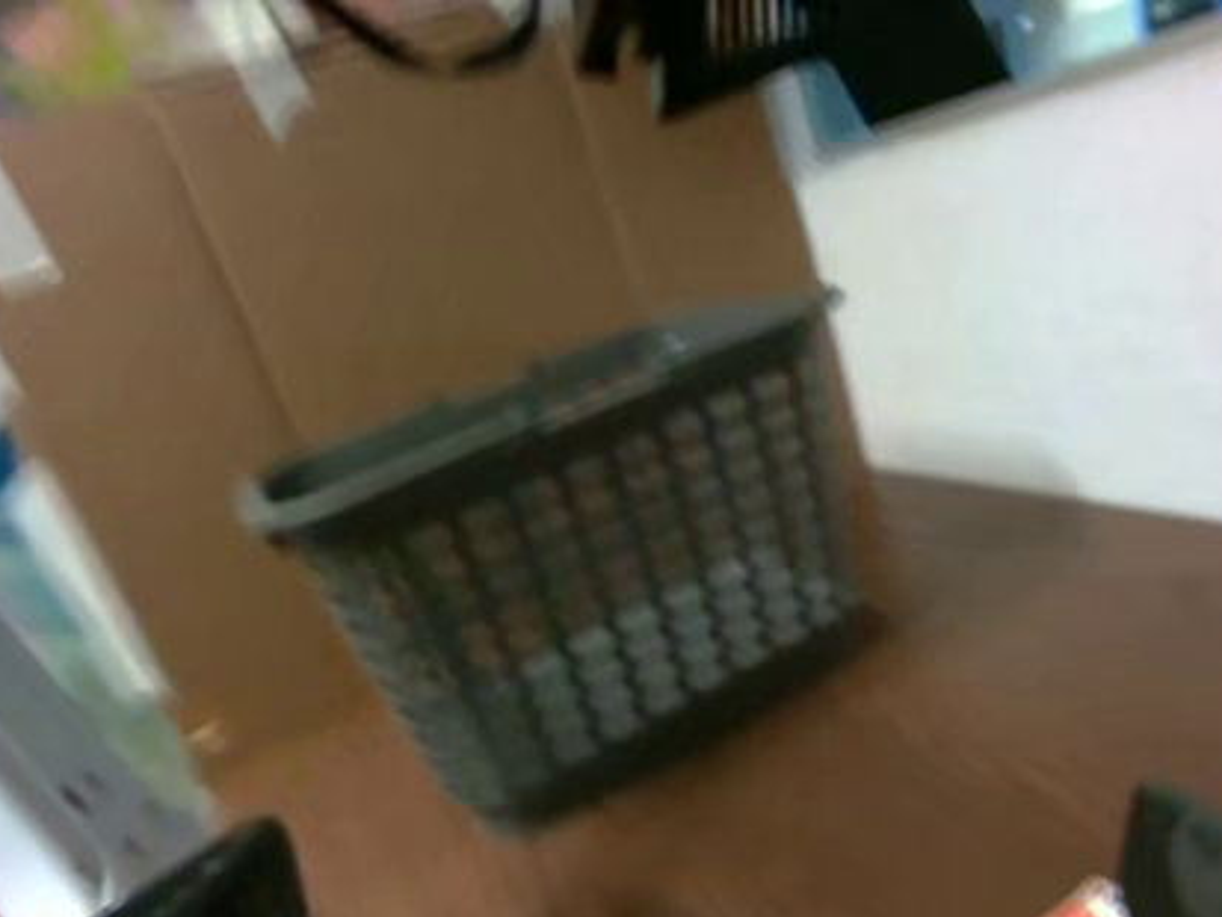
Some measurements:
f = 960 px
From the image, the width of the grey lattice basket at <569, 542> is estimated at 34.7 centimetres.
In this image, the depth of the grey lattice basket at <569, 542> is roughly 61.3 centimetres.
